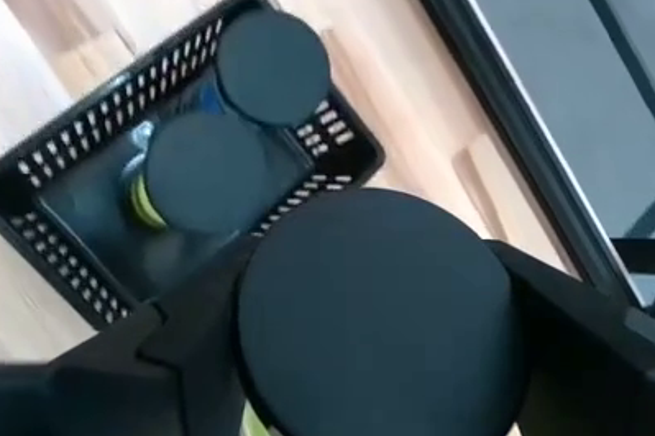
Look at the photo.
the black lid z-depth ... 80 millimeters
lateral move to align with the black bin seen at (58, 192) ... 139 millimeters to the left
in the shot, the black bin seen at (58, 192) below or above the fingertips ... above
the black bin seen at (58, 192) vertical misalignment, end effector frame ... 46 millimeters down
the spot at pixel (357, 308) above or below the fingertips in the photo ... below
